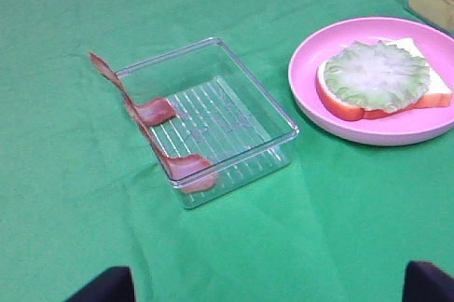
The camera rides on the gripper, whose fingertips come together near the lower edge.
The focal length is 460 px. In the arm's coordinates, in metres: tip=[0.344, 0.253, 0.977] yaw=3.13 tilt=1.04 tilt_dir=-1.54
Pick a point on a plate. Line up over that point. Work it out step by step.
Plate: pixel (419, 125)
Where the gripper would land: below the image
Error right in the image ≈ 0.154 m
Error up in the image ≈ 0.302 m
Image right, in the arm's axes = (cos(yaw), sin(yaw)) = (cos(3.13), sin(3.13)) = (-1.000, 0.012)
Image up, in the arm's axes = (-sin(yaw), cos(yaw)) = (-0.012, -1.000)
Move = error right * image right + error up * image up = 0.154 * (-1.000, 0.012) + 0.302 * (-0.012, -1.000) = (-0.158, -0.300) m
New position = tip + move = (0.344, 0.253) + (-0.158, -0.300) = (0.186, -0.047) m
Length of the move = sqrt((-0.158)^2 + (-0.300)^2) = 0.339 m
Already lined up (within 0.02 m)? 0.339 >= 0.02, so no
